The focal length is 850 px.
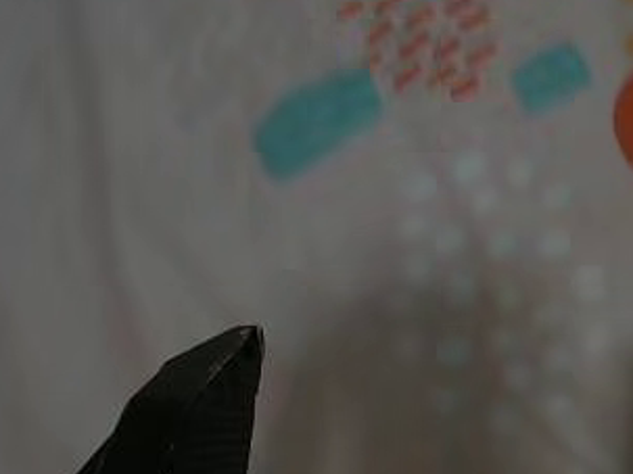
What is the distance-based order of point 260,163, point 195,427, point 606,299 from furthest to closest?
point 260,163, point 606,299, point 195,427

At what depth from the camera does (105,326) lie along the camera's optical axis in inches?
9.57

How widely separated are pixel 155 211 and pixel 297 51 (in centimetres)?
6.0

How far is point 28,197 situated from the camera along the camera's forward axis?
27.0 cm

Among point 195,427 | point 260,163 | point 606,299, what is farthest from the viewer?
point 260,163

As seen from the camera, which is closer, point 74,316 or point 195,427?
point 195,427

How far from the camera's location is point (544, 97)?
0.656 ft

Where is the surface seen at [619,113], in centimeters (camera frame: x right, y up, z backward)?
(7.1, 2.9, -19.0)

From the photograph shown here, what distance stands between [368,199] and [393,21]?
49 mm

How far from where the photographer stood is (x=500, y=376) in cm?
19.4

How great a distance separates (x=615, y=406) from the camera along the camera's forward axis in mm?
183

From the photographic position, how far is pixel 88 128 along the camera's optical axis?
267 millimetres

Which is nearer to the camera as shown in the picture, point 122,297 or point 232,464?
point 232,464

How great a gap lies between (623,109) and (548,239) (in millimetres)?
35

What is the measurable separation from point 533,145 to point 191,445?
5.34 inches

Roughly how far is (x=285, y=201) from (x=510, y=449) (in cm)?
8.6

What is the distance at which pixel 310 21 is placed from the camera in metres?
0.24

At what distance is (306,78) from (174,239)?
0.186ft

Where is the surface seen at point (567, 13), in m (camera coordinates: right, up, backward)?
(0.061, 0.055, -0.202)

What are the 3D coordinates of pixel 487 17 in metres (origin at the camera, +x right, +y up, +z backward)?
(0.043, 0.056, -0.212)

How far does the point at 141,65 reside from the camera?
264 mm

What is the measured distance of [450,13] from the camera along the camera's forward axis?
217 millimetres

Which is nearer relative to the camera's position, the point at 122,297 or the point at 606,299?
the point at 606,299
